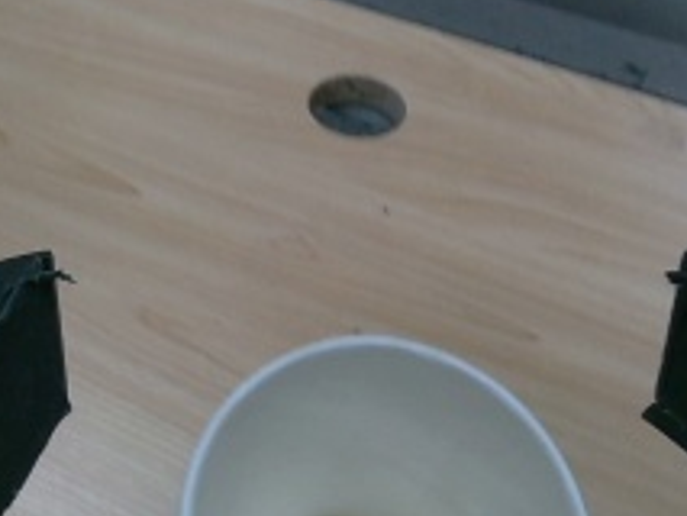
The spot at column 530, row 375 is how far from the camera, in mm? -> About 262 mm from the camera.
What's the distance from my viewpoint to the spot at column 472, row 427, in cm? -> Its depth is about 15.9 cm.
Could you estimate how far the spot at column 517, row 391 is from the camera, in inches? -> About 10.1 in from the camera.
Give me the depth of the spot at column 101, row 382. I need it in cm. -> It's roughly 24.0 cm from the lens.
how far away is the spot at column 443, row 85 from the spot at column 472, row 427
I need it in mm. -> approx 247 mm
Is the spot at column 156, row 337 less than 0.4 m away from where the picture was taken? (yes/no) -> Yes
